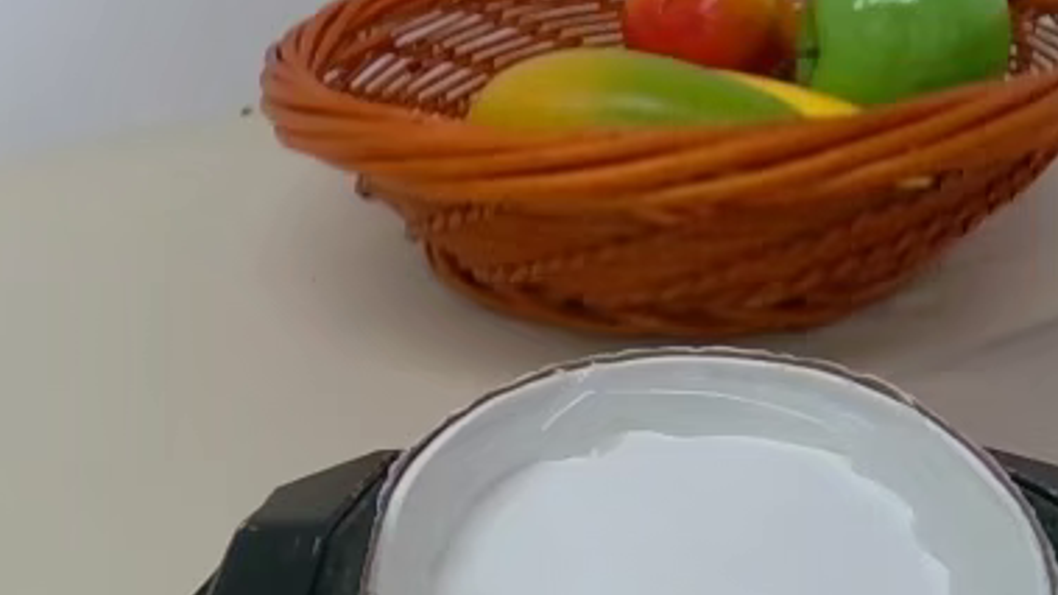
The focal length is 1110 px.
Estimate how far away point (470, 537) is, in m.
0.085
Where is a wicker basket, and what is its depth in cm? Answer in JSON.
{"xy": [696, 163], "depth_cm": 25.3}
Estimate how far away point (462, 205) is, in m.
0.299
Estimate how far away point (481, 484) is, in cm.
9.0
